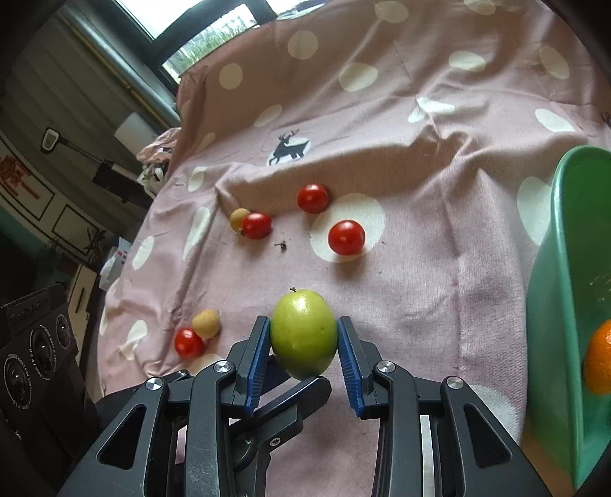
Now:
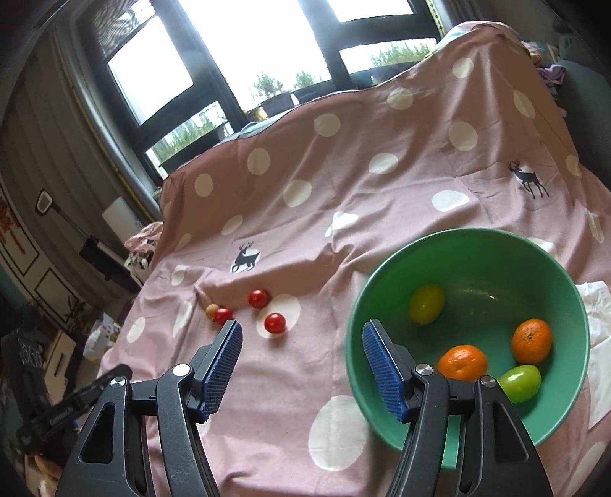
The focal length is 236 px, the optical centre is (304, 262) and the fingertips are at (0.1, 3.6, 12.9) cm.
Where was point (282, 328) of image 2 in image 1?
[359, 246]
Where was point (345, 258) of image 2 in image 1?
[460, 149]
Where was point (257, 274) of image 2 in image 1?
[313, 162]
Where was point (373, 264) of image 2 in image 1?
[501, 166]
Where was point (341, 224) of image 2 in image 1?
[435, 108]
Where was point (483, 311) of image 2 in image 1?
out of view
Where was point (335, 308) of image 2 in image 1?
[454, 222]
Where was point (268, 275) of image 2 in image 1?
[332, 163]
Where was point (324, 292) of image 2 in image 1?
[428, 194]
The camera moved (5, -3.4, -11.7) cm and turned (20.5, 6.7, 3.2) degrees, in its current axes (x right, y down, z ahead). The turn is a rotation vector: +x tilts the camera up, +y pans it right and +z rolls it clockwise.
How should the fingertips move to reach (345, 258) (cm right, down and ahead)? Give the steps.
Same point in image 1: (460, 149)
Lens distortion: too large to triangulate
Estimated depth ≈ 29.3 cm
Right of the camera = (x - centre x) × depth / focal length = (345 - 304) × 29.3 / 236 = 5.1 cm
Down from the camera = (y - centre y) × depth / focal length = (258 - 262) × 29.3 / 236 = -0.5 cm
From the fingertips = (right, down, depth) - fingertips = (5.1, -0.5, 29.3) - (0.1, 3.6, 12.9) = (5.0, -4.1, 16.4) cm
Between the fingers? no
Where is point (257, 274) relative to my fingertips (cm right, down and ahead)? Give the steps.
Same point in image 1: (313, 162)
Lens distortion: small
With the camera's turn undone = (313, 162) rotated by (-20.5, -6.7, -3.2) degrees = (283, 252)
Parallax in x = 283 - 257 = 26 px
Pixels from centre = 283 - 304 = -21 px
Depth = (focal length × move right - pixels from centre × move ahead) / parallax = (236 × 5 - (-21) × (-11.7)) / 26 = (1180 - 245.7) / 26 = 934.3 / 26 = 35.9 cm
Right of the camera ≈ -7.3 cm
Down from the camera ≈ 1.9 cm
From the fingertips = (right, down, depth) - fingertips = (-7.3, 1.9, 35.9) - (0.1, 3.6, 12.9) = (-7.4, -1.7, 23.0) cm
Between the fingers? no
